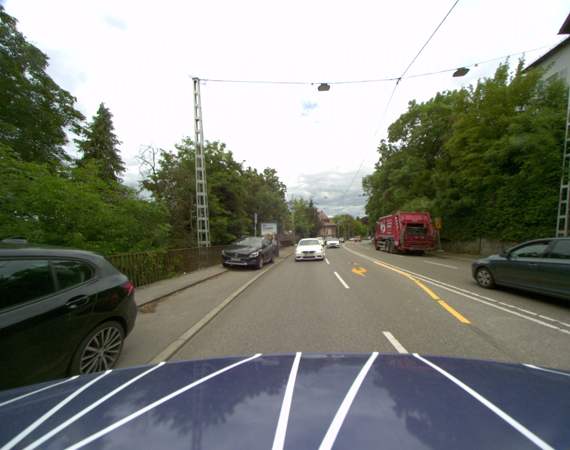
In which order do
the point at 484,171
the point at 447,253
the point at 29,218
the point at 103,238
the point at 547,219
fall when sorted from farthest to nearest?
the point at 447,253, the point at 484,171, the point at 547,219, the point at 103,238, the point at 29,218

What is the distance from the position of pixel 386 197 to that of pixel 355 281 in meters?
26.1

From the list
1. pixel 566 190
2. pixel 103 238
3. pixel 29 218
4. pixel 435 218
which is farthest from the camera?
pixel 435 218

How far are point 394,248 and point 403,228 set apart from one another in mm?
2295

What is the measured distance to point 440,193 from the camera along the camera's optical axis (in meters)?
16.6

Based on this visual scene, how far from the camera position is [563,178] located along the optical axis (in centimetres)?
894

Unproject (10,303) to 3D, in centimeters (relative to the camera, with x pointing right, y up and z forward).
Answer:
(-252, -73, 223)

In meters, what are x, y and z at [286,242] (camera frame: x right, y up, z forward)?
(0.30, -2.57, 32.92)

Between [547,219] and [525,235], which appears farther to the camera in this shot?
[525,235]

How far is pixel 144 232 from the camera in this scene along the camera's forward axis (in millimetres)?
10029

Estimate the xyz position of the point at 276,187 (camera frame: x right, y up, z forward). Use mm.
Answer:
(-950, 4980, 30970)

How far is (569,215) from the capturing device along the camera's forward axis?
29.6ft

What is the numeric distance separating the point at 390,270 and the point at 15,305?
425 inches

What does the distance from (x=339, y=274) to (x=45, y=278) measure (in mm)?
8792

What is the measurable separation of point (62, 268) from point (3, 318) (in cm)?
55

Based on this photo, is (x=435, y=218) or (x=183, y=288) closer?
(x=183, y=288)

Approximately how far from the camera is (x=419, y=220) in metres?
16.5

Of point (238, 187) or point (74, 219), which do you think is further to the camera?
point (238, 187)

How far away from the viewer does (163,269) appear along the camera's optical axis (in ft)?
25.3

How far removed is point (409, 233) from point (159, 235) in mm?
15139

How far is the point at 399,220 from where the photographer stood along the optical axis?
17178mm

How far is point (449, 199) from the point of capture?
15566mm

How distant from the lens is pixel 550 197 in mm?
9555
